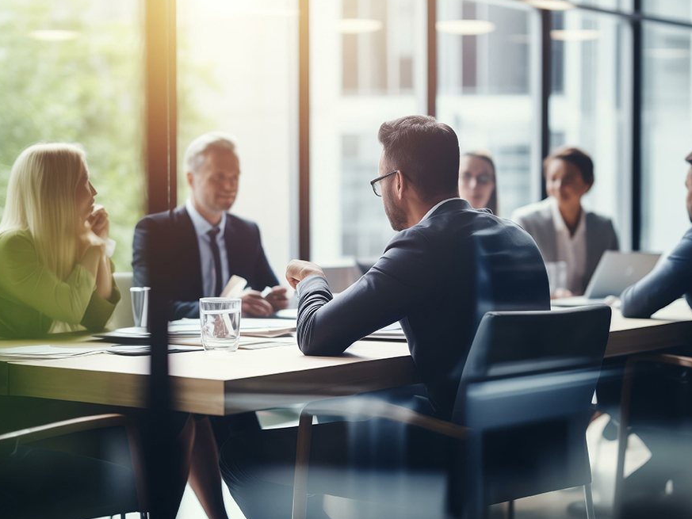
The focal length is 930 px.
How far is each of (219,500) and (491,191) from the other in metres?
2.26

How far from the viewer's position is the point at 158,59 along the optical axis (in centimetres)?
224

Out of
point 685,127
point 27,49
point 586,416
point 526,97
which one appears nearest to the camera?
point 586,416

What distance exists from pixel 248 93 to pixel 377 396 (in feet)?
42.4

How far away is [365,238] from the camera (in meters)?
11.3

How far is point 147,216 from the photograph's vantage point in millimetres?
2275

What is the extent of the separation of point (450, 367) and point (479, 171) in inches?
95.3

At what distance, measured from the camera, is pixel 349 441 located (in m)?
2.23

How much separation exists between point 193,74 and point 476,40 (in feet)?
33.8

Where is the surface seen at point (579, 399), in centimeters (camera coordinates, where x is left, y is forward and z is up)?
(-55, 221, -33)

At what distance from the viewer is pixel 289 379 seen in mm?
1934

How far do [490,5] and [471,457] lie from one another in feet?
13.4

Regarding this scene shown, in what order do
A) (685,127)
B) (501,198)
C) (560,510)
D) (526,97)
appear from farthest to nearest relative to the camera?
(685,127) > (526,97) > (501,198) > (560,510)

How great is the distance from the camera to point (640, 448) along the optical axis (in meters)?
4.44

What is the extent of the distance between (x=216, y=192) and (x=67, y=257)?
2.91 feet

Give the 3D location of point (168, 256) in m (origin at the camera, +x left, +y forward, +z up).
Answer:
(0.62, 3.21, 0.01)

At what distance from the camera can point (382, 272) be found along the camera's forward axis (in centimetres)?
206

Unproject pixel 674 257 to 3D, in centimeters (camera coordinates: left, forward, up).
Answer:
(-104, 299, 1)

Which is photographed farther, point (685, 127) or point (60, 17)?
point (60, 17)

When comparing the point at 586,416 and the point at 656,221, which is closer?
the point at 586,416

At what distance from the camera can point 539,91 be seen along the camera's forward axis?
222 inches

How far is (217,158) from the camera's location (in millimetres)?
3453
